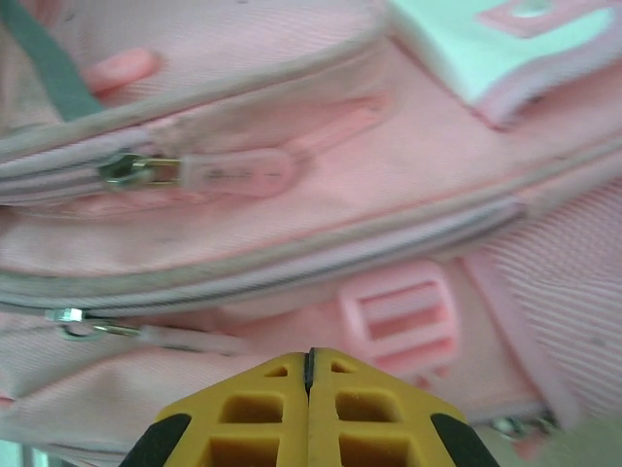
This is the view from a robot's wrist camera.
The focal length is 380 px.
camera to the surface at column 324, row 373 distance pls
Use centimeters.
Looks like 8 cm.
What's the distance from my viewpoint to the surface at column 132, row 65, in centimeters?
Roughly 11 cm from the viewpoint.
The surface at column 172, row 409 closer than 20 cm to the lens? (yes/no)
yes
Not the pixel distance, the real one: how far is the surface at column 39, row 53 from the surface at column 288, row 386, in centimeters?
Just about 11 cm.
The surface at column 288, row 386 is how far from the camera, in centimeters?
7 cm from the camera.
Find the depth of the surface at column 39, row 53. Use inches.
4 in.
